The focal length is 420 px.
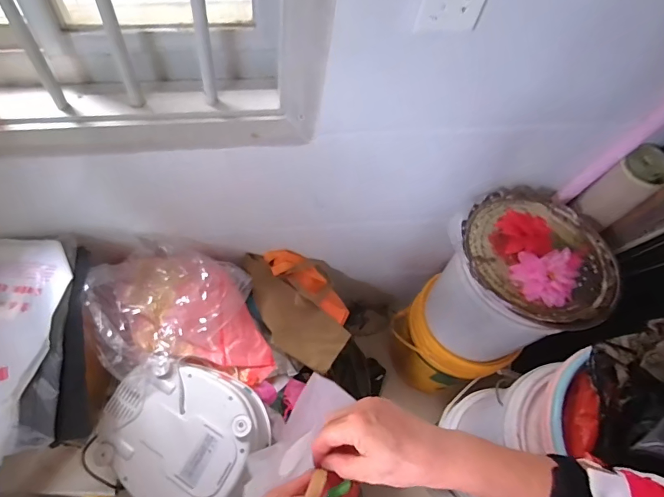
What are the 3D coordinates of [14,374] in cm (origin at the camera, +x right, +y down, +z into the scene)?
(-60.6, 24.0, 71.5)

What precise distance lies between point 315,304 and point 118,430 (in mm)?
582

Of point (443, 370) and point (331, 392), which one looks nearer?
point (331, 392)

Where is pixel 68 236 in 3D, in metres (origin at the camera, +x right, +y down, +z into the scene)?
(-0.611, -0.028, 0.910)

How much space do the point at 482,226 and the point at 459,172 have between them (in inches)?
13.84

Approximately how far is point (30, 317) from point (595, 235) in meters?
1.212

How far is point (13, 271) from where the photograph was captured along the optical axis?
2.700ft

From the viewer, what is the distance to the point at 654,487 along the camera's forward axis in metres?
0.347

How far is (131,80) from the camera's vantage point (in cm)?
69.2

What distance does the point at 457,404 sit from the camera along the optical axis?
1157 millimetres

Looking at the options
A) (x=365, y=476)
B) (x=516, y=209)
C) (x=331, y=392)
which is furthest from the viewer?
(x=516, y=209)

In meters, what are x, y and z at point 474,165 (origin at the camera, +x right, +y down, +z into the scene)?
(0.379, -0.221, 1.218)

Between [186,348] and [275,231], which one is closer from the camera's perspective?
[186,348]

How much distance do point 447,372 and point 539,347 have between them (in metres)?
0.243

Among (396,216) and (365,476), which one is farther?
(396,216)

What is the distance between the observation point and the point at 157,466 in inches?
31.52

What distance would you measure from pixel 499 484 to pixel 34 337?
827 millimetres

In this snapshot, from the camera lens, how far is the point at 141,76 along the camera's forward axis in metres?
0.772

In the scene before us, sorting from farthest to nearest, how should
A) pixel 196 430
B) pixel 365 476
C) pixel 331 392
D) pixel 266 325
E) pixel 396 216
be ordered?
pixel 396 216, pixel 266 325, pixel 196 430, pixel 331 392, pixel 365 476

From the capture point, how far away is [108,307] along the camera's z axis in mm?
875

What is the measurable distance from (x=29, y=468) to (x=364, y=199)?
3.944ft

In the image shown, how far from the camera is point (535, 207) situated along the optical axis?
101.2 centimetres

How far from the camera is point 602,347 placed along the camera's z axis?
708 mm
